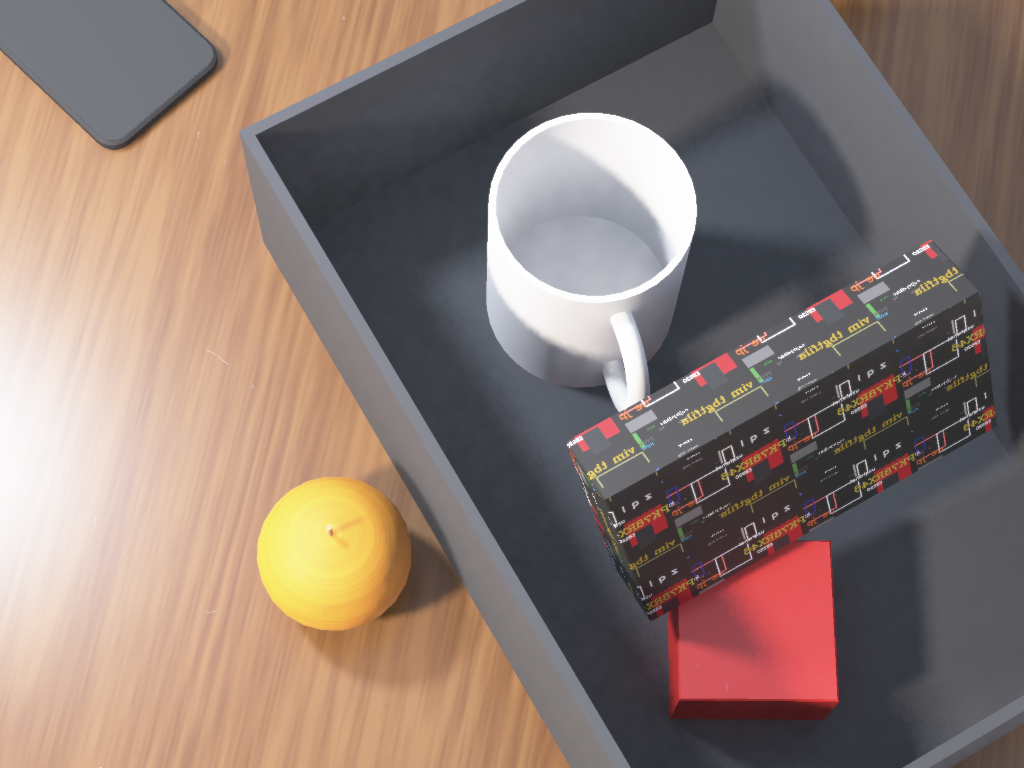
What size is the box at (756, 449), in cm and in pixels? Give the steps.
Actual span ~ 18.2 cm
Endpoints: (602, 535), (983, 323)
Apparent span = sqrt((983 - 602)**2 + (535 - 323)**2) = 436 px
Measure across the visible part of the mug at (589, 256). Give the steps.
Actual span ~ 8.8 cm
Endpoints: (488, 231), (681, 279)
Apparent span = sqrt((681 - 488)**2 + (279 - 231)**2) = 199 px
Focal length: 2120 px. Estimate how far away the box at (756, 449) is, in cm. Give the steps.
Distance = focal length * actual span / apparent span = 2120 * 18.2 / 436 = 88.5 cm
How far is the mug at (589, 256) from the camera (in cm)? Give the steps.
Distance = focal length * actual span / apparent span = 2120 * 8.8 / 199 = 93.7 cm
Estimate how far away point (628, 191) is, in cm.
99.8
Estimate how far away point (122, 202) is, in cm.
104.2
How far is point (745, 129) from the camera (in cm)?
105.9
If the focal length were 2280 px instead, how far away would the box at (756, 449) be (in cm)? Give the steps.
Distance = focal length * actual span / apparent span = 2280 * 18.2 / 436 = 95.2 cm
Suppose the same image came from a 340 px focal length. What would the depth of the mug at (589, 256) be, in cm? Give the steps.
Distance = focal length * actual span / apparent span = 340 * 8.8 / 199 = 15.0 cm
